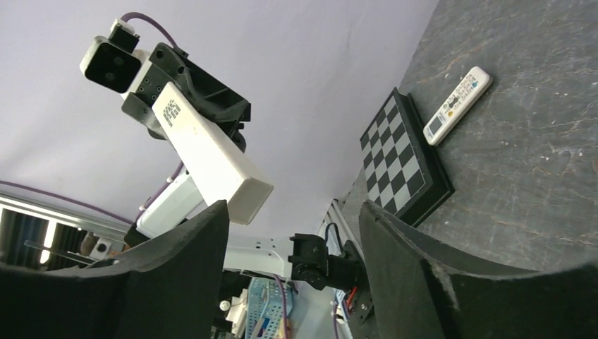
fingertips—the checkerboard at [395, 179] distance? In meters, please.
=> Approx. 0.429 meters
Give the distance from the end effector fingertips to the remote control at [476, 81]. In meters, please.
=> Approx. 0.425 meters
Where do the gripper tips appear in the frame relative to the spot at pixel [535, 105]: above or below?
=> Below
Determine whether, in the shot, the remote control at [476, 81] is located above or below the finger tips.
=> Above
